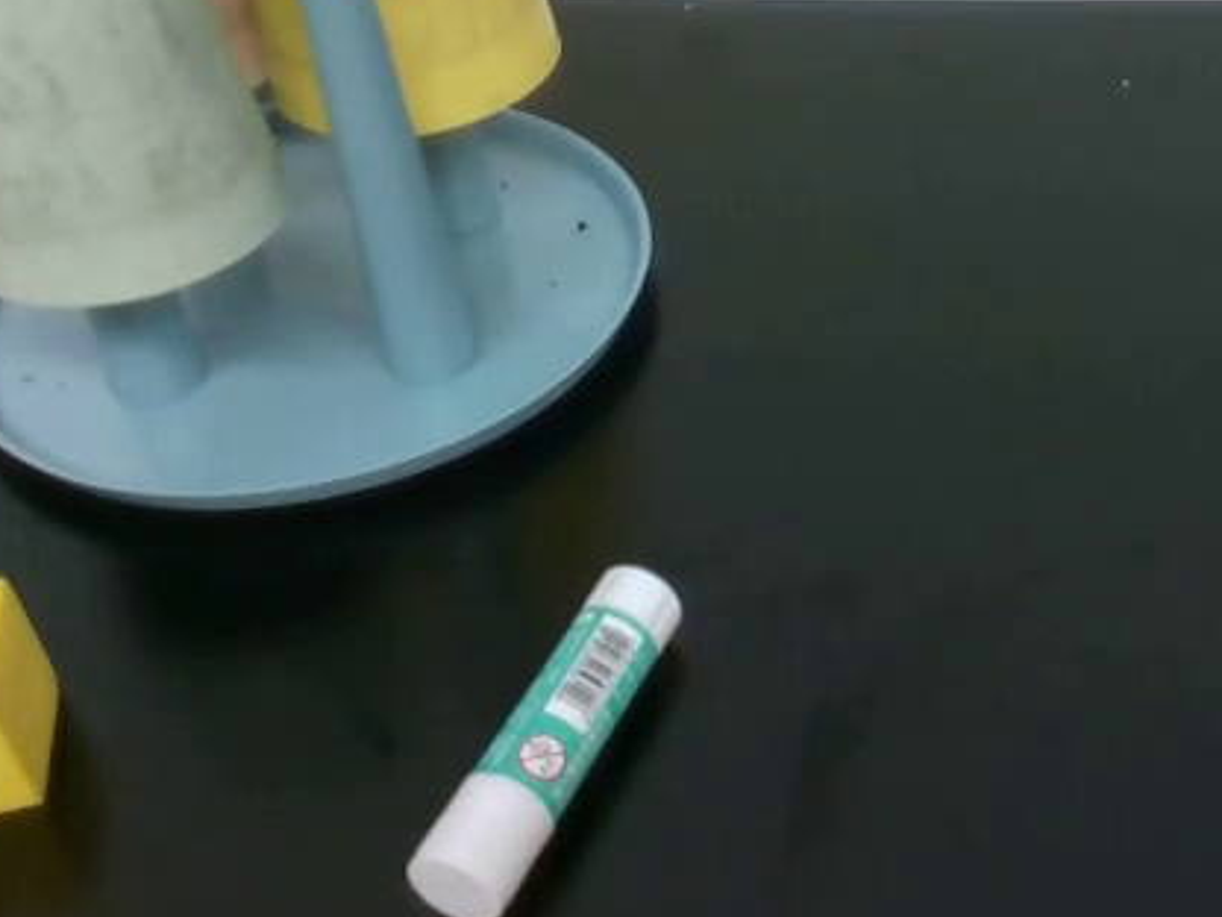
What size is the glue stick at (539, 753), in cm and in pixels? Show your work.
Actual span ~ 8.4 cm
Edges: (440, 913), (652, 574)
Apparent span = sqrt((652 - 440)**2 + (913 - 574)**2) = 400 px
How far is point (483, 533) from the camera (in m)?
0.421
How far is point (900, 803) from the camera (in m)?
0.361
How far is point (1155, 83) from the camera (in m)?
0.575
